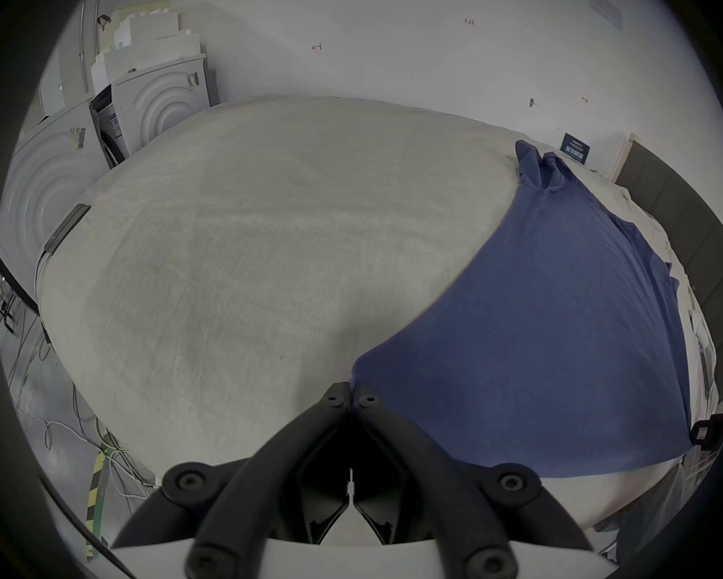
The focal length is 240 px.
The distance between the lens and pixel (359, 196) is 25.4 centimetres.
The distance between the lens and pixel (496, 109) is 71.3 centimetres.
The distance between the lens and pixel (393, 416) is 7.7 centimetres.
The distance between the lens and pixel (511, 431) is 11.5 centimetres.
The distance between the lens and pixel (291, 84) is 81.1 centimetres.
